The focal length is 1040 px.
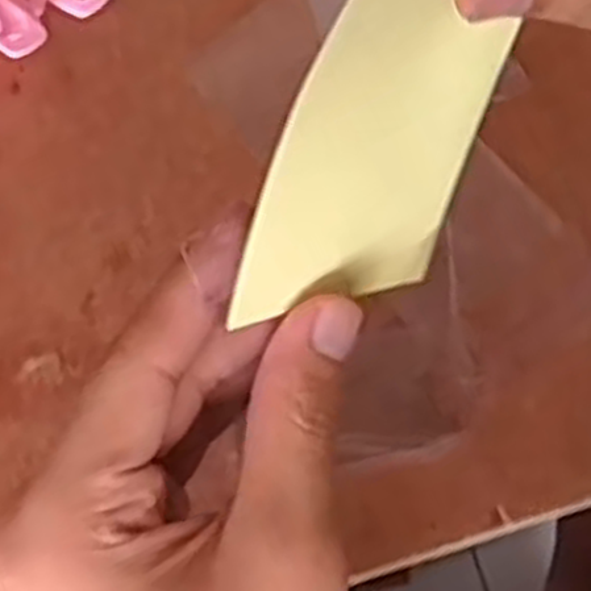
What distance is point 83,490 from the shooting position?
210mm

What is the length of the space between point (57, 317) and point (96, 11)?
144mm

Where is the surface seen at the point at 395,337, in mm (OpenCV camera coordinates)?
(35, 14, 362)

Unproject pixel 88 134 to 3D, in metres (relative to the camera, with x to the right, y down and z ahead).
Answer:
(-0.084, -0.065, 0.416)

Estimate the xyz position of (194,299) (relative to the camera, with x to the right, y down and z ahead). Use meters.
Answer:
(-0.022, 0.001, 0.224)

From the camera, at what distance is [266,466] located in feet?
0.752

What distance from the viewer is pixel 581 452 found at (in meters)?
0.337

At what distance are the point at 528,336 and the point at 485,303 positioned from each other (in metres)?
0.019

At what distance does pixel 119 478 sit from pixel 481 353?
0.174 meters

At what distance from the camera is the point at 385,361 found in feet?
1.178

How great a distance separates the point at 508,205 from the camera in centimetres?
38.1

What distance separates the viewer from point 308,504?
0.745 ft

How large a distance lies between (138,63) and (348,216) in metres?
0.223

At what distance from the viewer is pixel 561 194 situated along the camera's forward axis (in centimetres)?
38.8

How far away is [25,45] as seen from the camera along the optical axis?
16.08 inches

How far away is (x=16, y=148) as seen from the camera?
41.1 centimetres

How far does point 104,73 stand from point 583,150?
19.8cm
